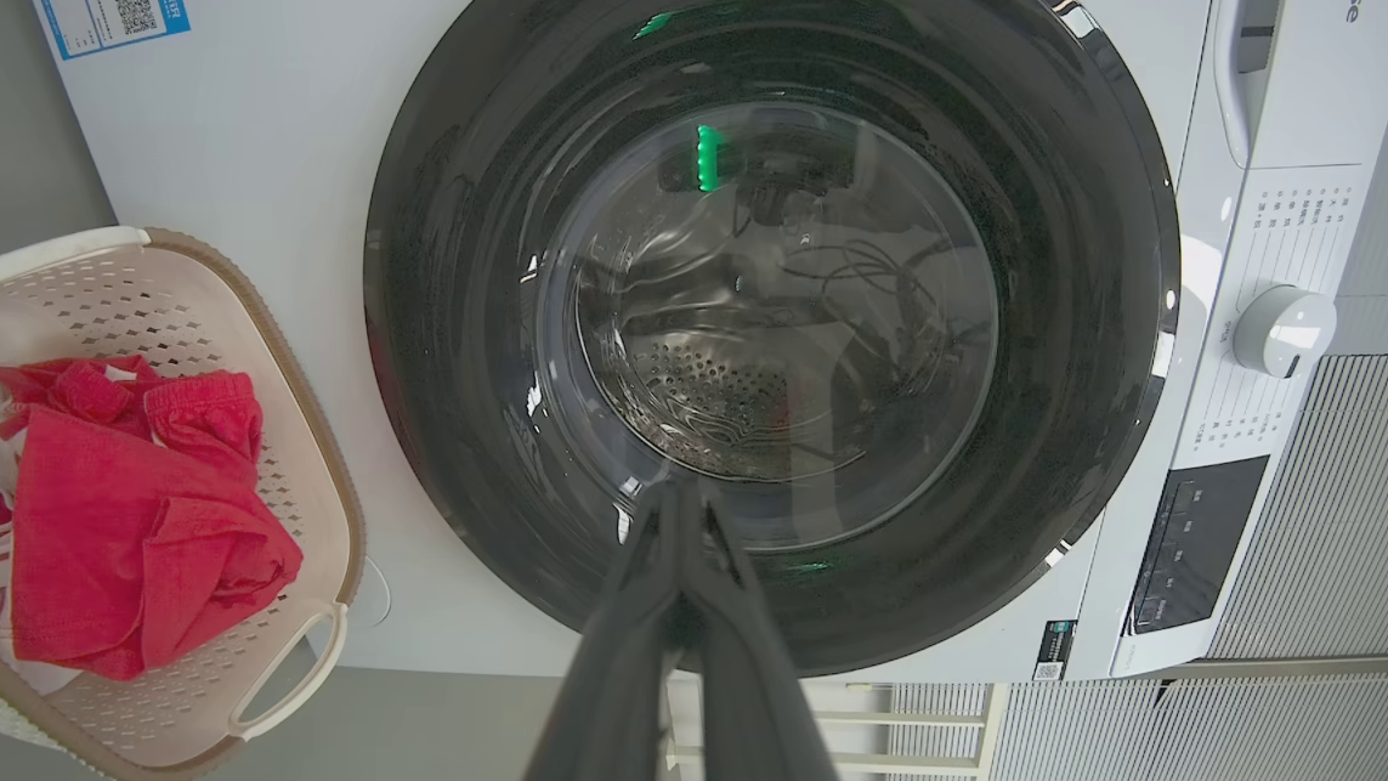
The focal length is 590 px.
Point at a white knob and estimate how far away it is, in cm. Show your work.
Pixel: (1284, 334)
Edge pixels: (1239, 318), (1328, 344)
Size in the image = sqrt((1328 - 1239)**2 + (344 - 318)**2) = 93 px
True size ~ 5.1 cm
Depth = focal length * true size / size in the image = 590 * 5.1 / 93 = 32.4 cm
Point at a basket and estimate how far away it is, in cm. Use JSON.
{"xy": [112, 292], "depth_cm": 33.2}
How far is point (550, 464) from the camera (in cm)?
38.6
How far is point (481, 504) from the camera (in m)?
0.384
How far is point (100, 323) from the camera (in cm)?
34.8
